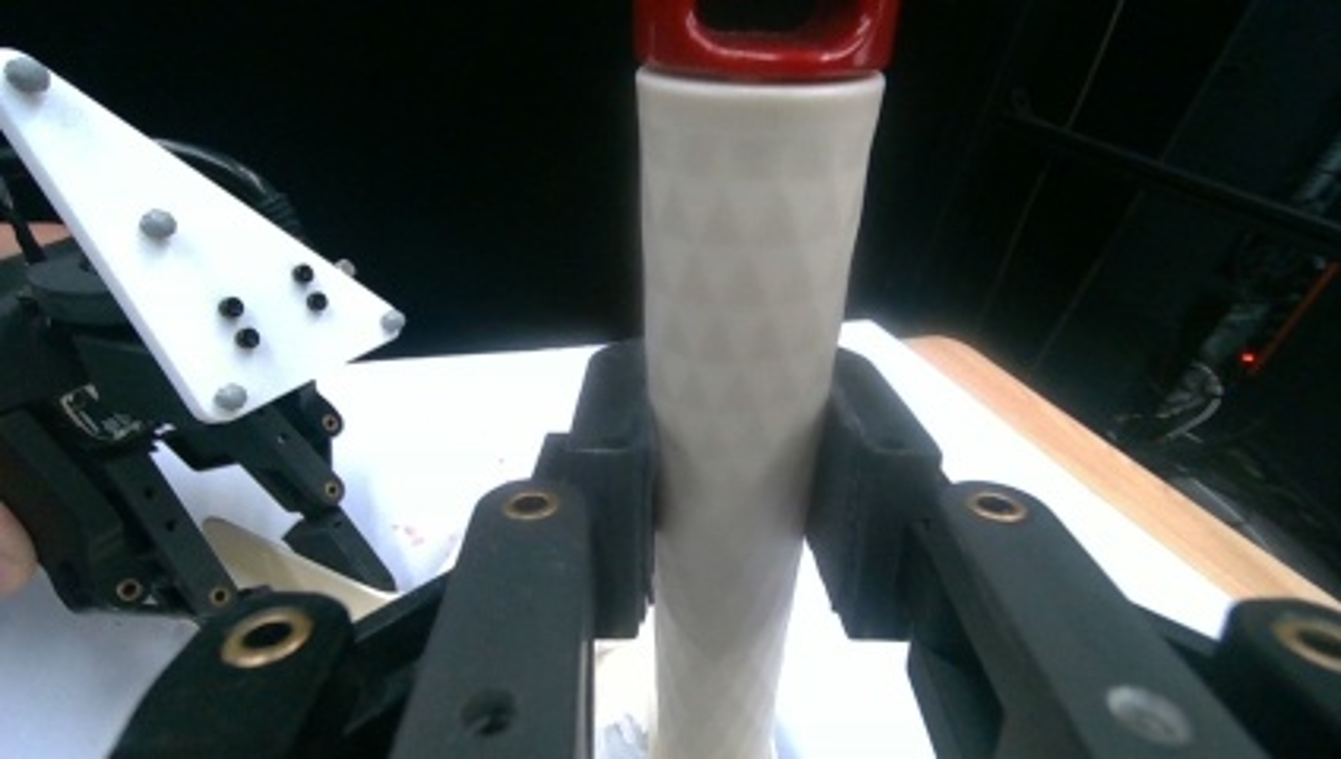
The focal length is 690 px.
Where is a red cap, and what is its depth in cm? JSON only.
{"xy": [836, 49], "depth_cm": 6.3}
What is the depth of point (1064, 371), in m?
1.295
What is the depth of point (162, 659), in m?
0.217
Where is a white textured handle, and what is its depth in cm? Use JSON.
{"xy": [757, 150], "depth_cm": 6.5}
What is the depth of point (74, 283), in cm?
14.1
